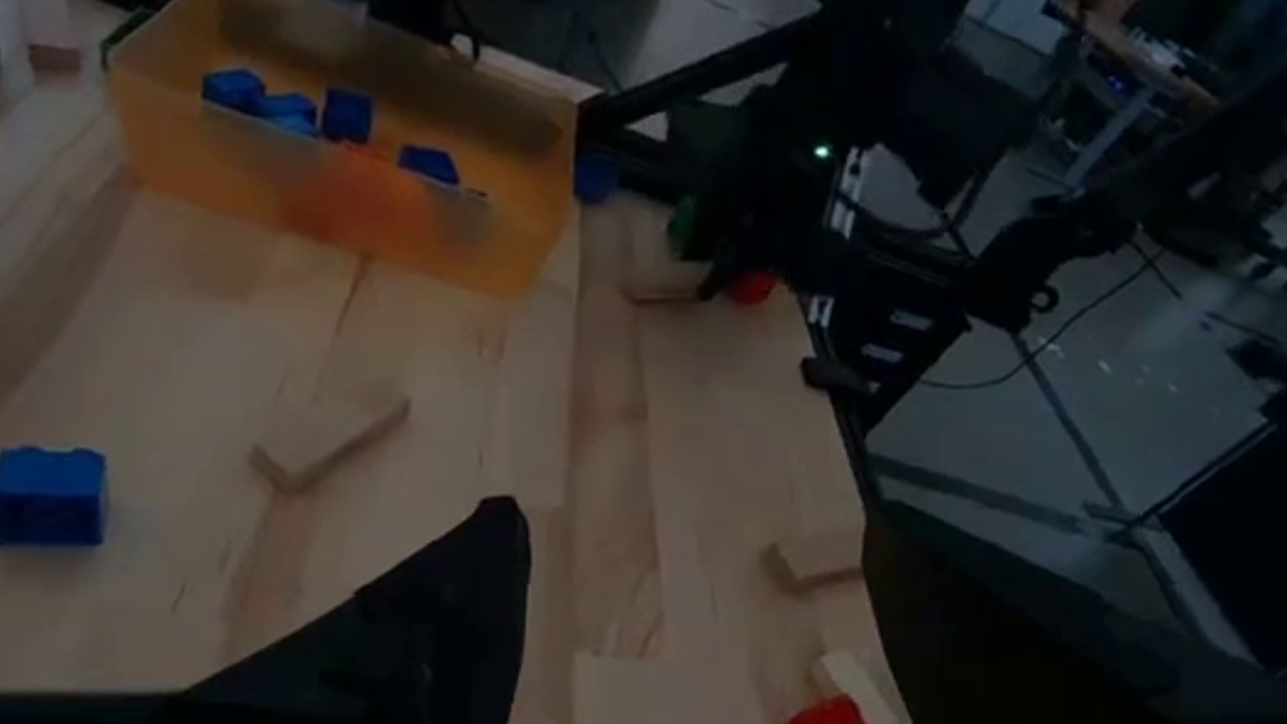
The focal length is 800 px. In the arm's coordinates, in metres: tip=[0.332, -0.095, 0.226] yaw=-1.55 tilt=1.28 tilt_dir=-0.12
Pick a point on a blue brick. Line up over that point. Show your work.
Blue brick: at (47, 483)
Going straight down, the gripper lands: below the picture
Error right in the picture: about -0.153 m
Error up in the picture: about 0.125 m
Picture right, in the arm's axes = (cos(yaw), sin(yaw)) = (cos(-1.55), sin(-1.55)) = (0.021, -1.000)
Picture up, in the arm's axes = (-sin(yaw), cos(yaw)) = (1.000, 0.021)
Move = error right * picture right + error up * picture up = -0.153 * (0.021, -1.000) + 0.125 * (1.000, 0.021) = (0.122, 0.156) m
Goal = tip + move = (0.332, -0.095) + (0.122, 0.156) = (0.454, 0.061) m
Length of the move = sqrt(0.122^2 + 0.156^2) = 0.198 m
Lined up already (within 0.02 m)? 0.198 >= 0.02, so no
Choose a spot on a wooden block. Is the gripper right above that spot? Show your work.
Wooden block: at (319, 431)
Going straight down, the gripper lands: below the picture
Error right in the picture: about -0.080 m
Error up in the picture: about 0.202 m
Picture right, in the arm's axes = (cos(yaw), sin(yaw)) = (cos(-1.55), sin(-1.55)) = (0.021, -1.000)
Picture up, in the arm's axes = (-sin(yaw), cos(yaw)) = (1.000, 0.021)
Move = error right * picture right + error up * picture up = -0.080 * (0.021, -1.000) + 0.202 * (1.000, 0.021) = (0.200, 0.084) m
Goal = tip + move = (0.332, -0.095) + (0.200, 0.084) = (0.532, -0.011) m
Length of the move = sqrt(0.200^2 + 0.084^2) = 0.217 m
Lined up (within 0.02 m)? 0.217 >= 0.02, so no
